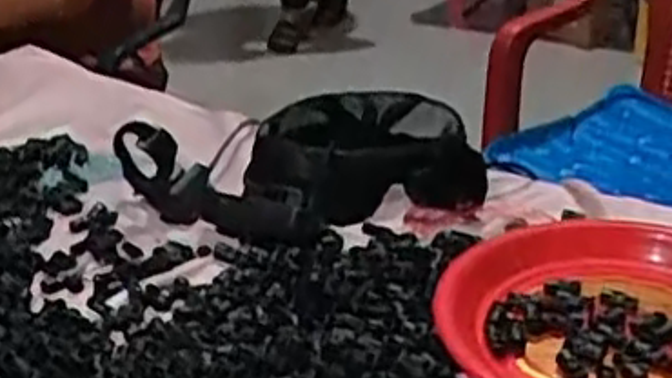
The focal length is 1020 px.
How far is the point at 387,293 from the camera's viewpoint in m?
0.760

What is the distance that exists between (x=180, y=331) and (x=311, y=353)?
113 mm

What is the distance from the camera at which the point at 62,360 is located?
25.05 inches

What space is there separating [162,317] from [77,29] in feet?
2.571

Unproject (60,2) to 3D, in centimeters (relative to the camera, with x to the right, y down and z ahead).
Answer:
(-38.4, -26.0, 140.3)

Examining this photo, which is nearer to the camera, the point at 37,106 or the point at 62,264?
the point at 62,264

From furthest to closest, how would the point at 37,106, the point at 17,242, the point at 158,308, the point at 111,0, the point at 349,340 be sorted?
the point at 111,0
the point at 37,106
the point at 17,242
the point at 158,308
the point at 349,340

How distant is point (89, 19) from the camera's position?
143.5 cm

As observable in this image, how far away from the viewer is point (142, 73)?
5.058ft

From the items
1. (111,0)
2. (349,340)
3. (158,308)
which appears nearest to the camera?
(349,340)

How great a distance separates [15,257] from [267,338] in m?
0.268

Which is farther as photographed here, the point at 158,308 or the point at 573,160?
the point at 573,160

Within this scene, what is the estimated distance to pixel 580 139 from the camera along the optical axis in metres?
1.647

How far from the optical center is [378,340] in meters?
0.707

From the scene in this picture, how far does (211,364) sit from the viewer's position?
63.9 cm

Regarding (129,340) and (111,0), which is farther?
(111,0)

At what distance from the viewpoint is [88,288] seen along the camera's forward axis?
0.808 m

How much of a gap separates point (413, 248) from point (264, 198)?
13.2cm

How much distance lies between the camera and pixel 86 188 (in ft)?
3.219

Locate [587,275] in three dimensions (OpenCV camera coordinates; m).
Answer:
(0.196, 0.067, 0.803)

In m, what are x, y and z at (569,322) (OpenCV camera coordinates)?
(0.168, 0.096, 0.745)

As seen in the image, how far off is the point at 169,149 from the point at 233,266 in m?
0.158

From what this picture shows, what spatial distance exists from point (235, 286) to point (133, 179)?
22.1 centimetres
